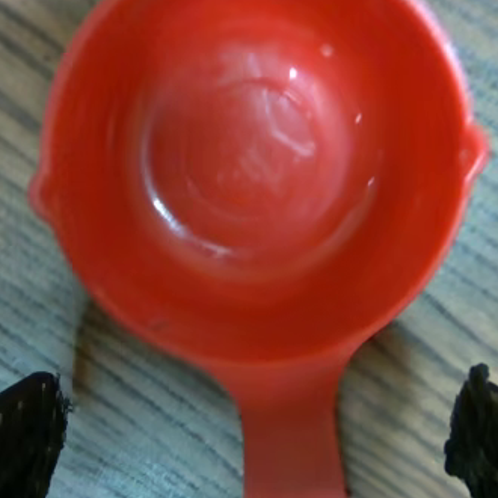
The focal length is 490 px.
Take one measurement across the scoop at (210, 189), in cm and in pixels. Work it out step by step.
True size ≈ 6.3 cm
Edges: (45, 120), (425, 279)
Size in the image = √((425 - 45)² + (279 - 120)²) = 412 px
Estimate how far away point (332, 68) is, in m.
0.092
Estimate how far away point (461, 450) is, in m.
0.103
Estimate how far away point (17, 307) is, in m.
0.102
